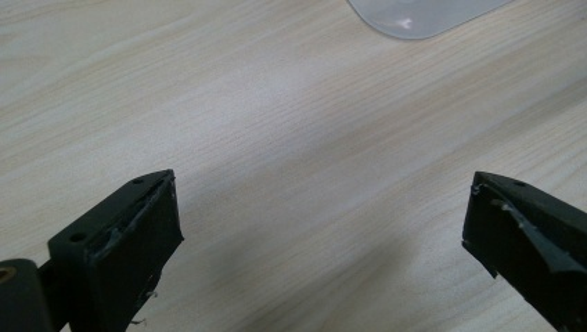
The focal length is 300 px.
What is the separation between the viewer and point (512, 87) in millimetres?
144

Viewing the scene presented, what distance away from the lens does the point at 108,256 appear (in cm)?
6.1

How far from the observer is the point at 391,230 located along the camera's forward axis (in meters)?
0.12

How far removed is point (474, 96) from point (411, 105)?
0.03 meters

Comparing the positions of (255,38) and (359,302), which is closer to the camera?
(359,302)

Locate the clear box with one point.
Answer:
(421, 17)

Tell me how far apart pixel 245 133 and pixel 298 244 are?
54 millimetres

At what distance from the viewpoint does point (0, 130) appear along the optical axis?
13.6cm

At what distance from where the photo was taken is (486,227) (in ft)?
0.26

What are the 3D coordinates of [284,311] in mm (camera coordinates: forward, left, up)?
(116, 4, -56)

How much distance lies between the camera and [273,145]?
13.5 cm

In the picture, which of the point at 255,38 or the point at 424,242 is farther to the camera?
the point at 255,38

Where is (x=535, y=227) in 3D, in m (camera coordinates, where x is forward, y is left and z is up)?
(0.065, -0.053, -0.013)

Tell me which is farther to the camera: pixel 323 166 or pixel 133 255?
pixel 323 166

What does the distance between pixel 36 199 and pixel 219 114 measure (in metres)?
0.09

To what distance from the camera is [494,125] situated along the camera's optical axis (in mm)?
138

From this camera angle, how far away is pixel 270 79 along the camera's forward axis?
0.14m

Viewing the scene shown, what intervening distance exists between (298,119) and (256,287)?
0.07 meters
